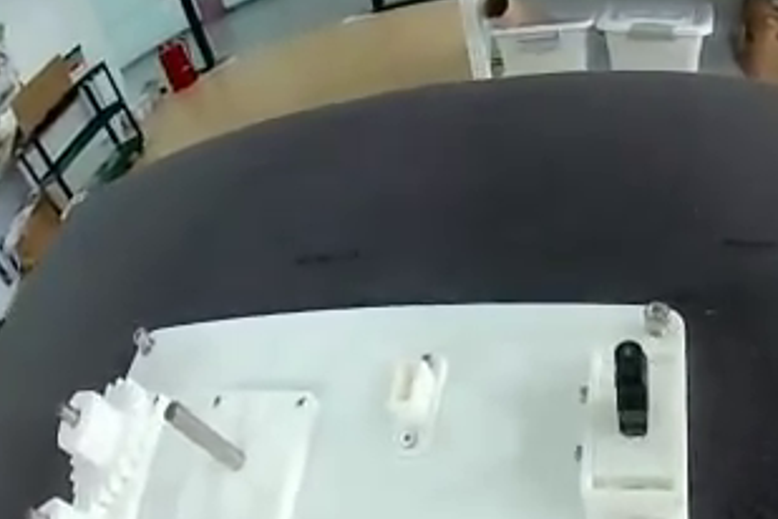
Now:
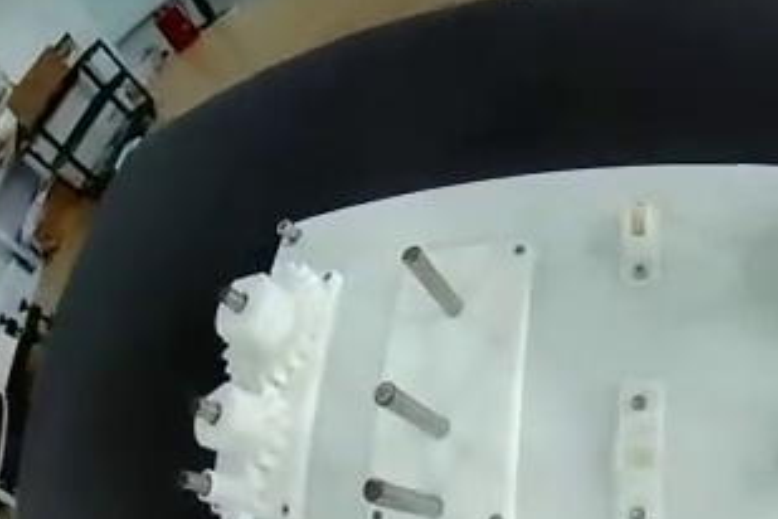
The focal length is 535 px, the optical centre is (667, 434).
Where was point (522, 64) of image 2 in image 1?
[383, 177]
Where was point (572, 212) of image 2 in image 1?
[366, 360]
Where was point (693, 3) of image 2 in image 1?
[576, 110]
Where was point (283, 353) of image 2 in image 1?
[107, 476]
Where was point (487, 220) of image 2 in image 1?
[291, 361]
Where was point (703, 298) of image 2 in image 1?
[474, 477]
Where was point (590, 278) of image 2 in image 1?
[364, 442]
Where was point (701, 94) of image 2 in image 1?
[545, 217]
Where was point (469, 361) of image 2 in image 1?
out of view
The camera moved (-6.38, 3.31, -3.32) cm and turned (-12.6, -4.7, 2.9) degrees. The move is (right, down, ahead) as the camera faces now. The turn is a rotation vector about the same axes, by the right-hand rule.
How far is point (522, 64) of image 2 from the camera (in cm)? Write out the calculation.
In image 1: (383, 177)
Lens distortion: too large to triangulate
Depth by eye ≈ 25.8 cm
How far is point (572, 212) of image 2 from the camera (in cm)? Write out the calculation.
In image 1: (366, 360)
Lens distortion: too large to triangulate
Depth by eye ≈ 21.7 cm
